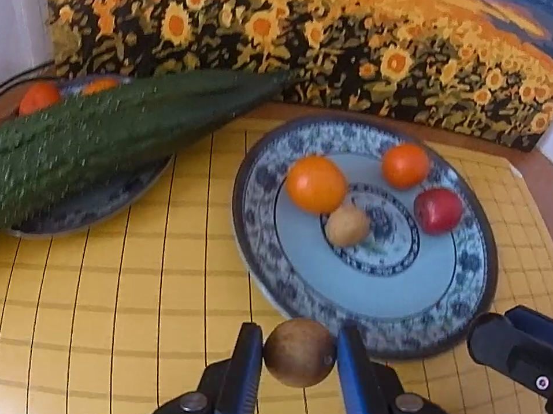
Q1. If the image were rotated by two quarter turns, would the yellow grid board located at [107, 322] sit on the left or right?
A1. Right

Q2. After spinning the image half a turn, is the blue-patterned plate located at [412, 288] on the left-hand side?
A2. Yes

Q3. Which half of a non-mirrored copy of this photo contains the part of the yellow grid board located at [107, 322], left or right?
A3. Left

